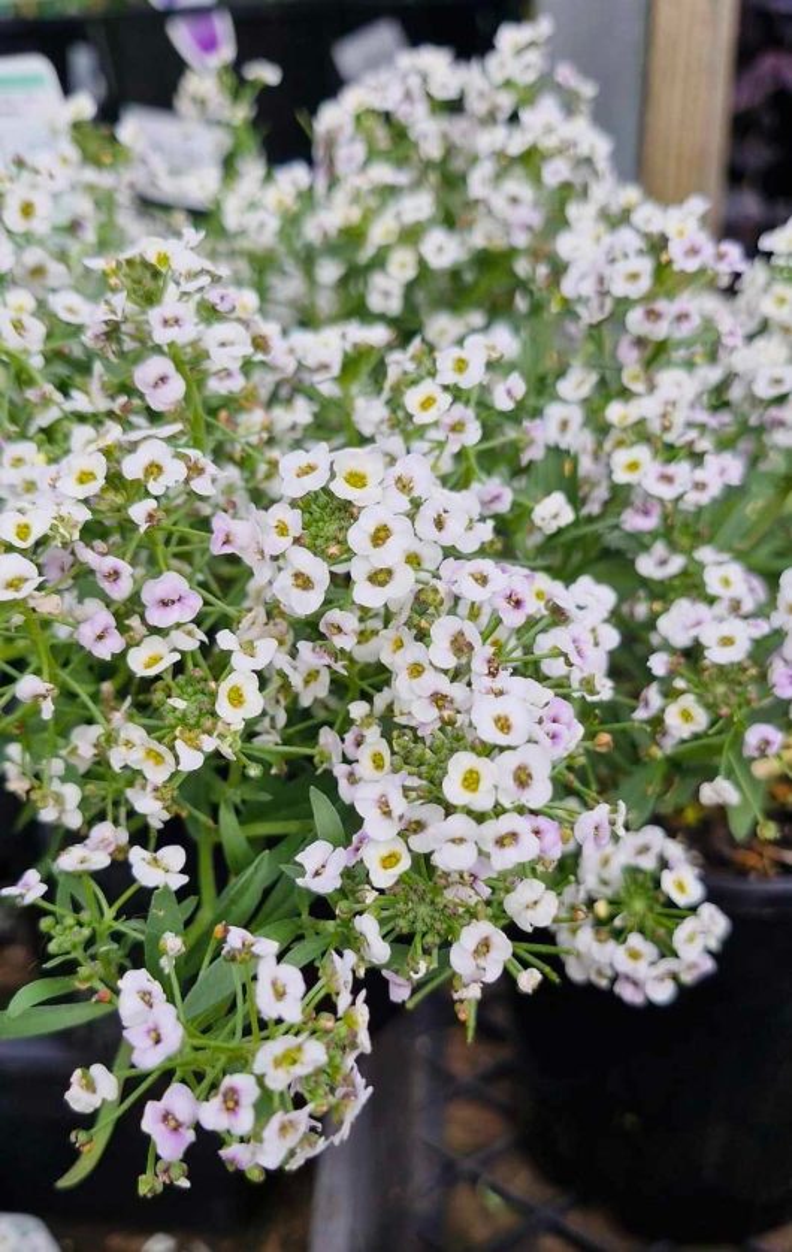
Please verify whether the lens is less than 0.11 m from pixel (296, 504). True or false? False.
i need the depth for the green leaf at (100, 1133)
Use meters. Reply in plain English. The estimated depth of the green leaf at (100, 1133) from the camera is 0.240 m.
